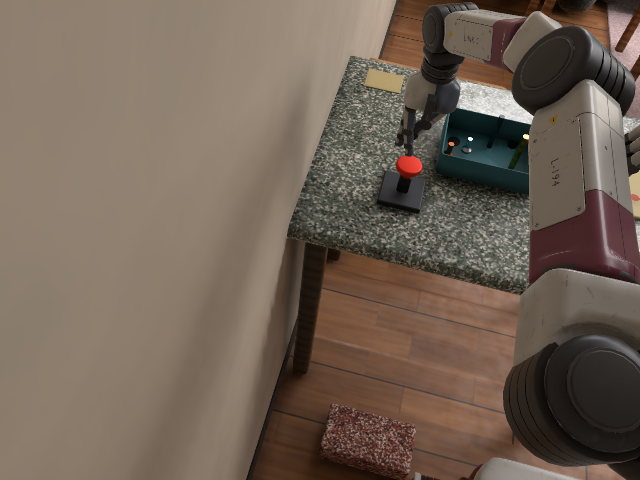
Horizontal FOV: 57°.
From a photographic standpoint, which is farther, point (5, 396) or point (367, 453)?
point (367, 453)

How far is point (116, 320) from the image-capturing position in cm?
41.8

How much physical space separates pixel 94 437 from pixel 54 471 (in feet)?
0.175

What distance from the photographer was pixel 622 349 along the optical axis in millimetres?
452

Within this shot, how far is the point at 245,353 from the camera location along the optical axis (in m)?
1.015

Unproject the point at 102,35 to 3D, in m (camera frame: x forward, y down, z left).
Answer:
(0.307, -0.107, 0.114)

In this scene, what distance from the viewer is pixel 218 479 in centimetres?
106.3

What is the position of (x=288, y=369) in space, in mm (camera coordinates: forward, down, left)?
(1803, 398, 97)

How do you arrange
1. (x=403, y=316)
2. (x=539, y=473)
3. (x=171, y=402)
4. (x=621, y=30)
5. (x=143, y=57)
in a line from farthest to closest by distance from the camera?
(x=621, y=30) → (x=403, y=316) → (x=539, y=473) → (x=171, y=402) → (x=143, y=57)

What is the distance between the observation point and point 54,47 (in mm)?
269

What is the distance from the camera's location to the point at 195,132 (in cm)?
48.5

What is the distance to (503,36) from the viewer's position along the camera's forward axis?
728 millimetres

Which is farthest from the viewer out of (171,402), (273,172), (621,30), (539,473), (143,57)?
(621,30)

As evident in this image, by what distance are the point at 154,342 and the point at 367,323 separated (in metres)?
1.451

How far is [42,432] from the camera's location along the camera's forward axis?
349 mm

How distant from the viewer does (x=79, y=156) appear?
314 mm

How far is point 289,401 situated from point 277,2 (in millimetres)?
1326

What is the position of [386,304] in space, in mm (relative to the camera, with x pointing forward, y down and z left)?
(1971, 217, -223)

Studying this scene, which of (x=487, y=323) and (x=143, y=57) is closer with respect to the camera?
(x=143, y=57)

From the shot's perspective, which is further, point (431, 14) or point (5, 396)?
point (431, 14)

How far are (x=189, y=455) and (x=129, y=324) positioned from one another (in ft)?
1.288

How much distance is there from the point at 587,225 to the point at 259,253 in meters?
0.521

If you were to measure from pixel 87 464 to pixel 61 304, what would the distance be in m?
0.162
